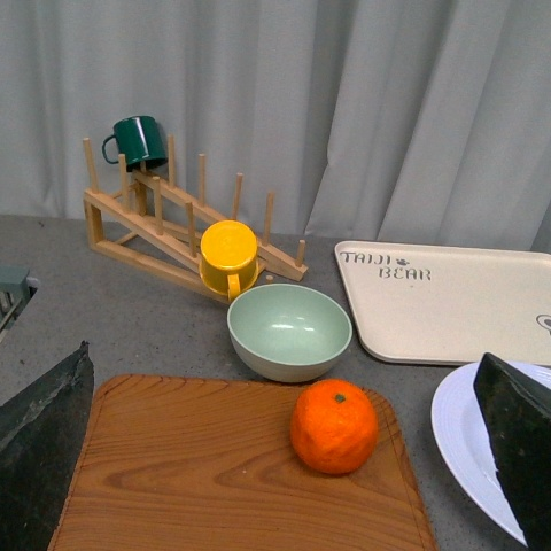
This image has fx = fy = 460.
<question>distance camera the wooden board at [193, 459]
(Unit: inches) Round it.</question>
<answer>16 in</answer>
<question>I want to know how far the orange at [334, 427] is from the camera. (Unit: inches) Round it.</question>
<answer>14 in</answer>
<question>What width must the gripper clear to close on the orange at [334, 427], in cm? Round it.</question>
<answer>7 cm</answer>
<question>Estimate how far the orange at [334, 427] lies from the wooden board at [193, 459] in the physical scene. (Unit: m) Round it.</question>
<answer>0.13 m</answer>
